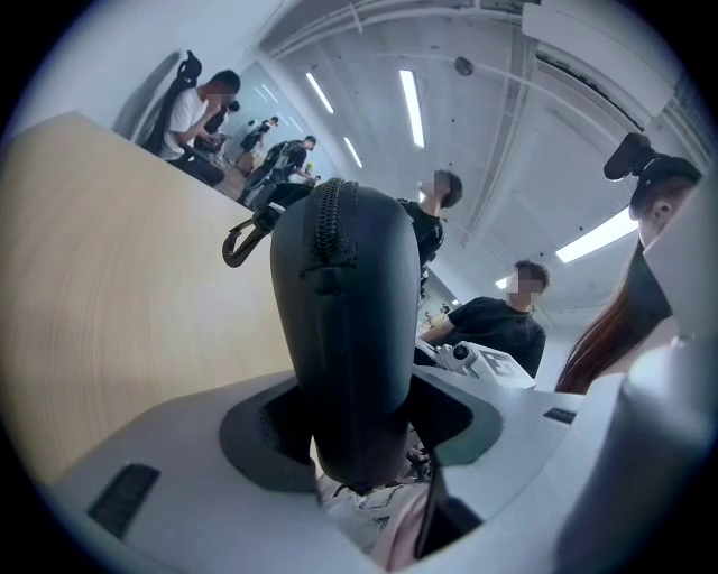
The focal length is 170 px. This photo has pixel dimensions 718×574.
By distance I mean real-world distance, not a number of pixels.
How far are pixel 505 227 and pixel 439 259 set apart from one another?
2.276 m

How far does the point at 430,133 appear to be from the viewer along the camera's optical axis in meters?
2.531

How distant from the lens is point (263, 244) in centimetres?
63.4

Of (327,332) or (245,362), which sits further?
(245,362)

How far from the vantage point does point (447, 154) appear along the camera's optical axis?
2.623m

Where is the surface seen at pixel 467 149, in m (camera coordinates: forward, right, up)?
(2.166, 1.816, 2.304)

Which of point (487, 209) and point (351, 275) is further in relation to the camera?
point (487, 209)

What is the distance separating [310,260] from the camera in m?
0.062

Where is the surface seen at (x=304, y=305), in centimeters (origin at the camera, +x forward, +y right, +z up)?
(6.5, -2.2, -0.9)

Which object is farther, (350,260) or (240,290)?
(240,290)

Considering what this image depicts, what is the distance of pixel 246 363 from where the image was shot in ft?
0.866

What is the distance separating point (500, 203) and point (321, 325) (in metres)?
3.637

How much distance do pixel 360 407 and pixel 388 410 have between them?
0.016 metres

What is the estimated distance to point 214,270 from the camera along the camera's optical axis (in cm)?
33.9

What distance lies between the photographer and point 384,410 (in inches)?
2.92

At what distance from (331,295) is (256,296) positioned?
1.465ft

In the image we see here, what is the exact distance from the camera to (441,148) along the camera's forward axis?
2625mm
